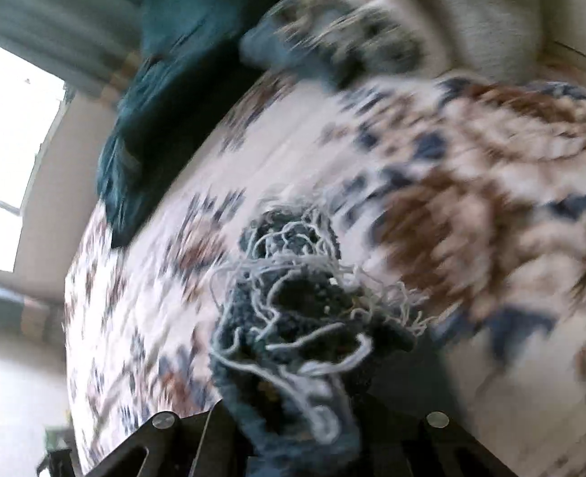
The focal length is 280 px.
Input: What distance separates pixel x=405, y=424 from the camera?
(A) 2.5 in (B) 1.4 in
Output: (A)
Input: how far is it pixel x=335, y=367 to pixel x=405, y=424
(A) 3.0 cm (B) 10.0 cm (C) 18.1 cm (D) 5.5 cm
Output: (A)
